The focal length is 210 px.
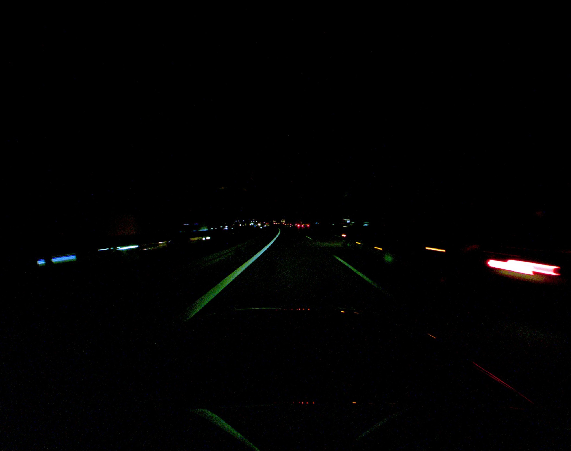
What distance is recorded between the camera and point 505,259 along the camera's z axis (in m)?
2.91

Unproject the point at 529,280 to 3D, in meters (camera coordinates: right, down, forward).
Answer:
(3.28, 0.77, 2.92)

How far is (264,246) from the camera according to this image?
1514 cm

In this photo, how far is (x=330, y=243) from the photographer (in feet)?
54.3

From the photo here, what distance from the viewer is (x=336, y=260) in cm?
908

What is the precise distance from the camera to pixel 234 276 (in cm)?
645

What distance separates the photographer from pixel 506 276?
114 inches

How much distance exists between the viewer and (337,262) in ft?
28.3

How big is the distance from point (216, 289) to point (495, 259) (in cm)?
528

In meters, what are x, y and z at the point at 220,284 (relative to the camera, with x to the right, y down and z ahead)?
(-1.82, 1.57, 5.62)

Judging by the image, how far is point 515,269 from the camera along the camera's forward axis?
9.52ft

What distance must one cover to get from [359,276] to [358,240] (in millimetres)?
3296

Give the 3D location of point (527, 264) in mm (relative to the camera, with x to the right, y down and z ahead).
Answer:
(2991, 502, 2685)

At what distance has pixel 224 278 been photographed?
6183 millimetres
